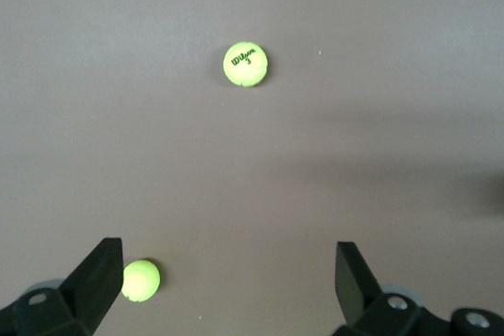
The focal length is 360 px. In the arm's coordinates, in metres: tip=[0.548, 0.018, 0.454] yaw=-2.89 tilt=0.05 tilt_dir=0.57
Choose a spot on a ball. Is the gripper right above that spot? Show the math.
Ball: at (246, 62)
Where the gripper would land: (260, 132)
Gap right in the image ≈ -0.017 m
Gap up in the image ≈ 0.115 m
Image right, in the arm's axes = (cos(yaw), sin(yaw)) = (cos(-2.89), sin(-2.89)) = (-0.969, -0.249)
Image up, in the arm's axes = (-sin(yaw), cos(yaw)) = (0.249, -0.969)
Move = gap right × image right + gap up × image up = -0.017 × (-0.969, -0.249) + 0.115 × (0.249, -0.969) = (0.045, -0.107) m
Target = tip + move = (0.548, 0.018) + (0.045, -0.107) = (0.593, -0.089) m
Length of the move = √(0.045² + (-0.107)²) = 0.116 m
Lined up (within 0.02 m)? 0.116 ≥ 0.02, so no
